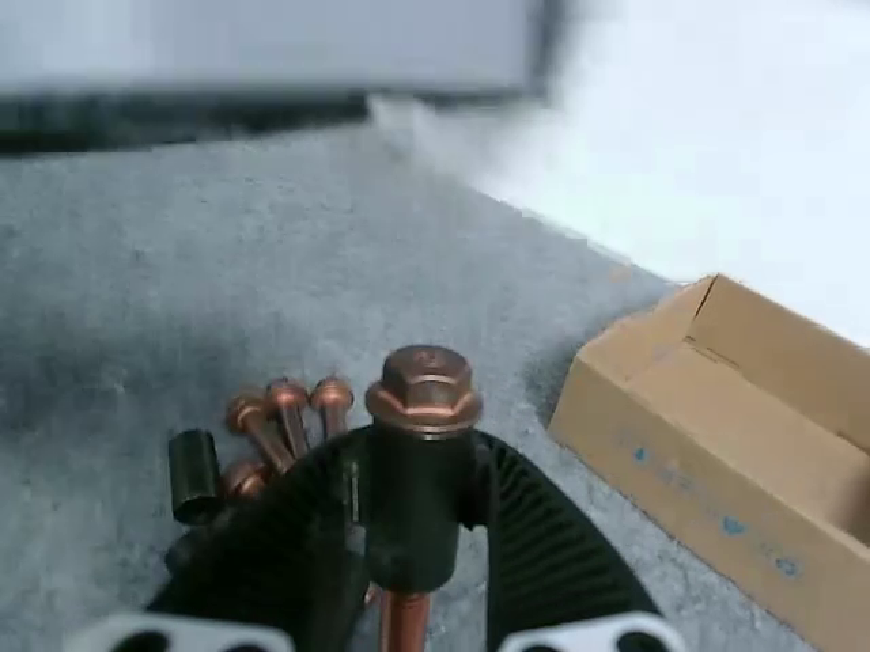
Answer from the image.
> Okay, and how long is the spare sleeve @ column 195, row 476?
3.9 cm
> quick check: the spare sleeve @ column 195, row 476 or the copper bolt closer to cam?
the copper bolt
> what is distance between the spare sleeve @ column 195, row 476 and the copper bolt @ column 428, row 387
16.8 cm
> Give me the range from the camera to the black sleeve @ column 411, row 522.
10.6 cm
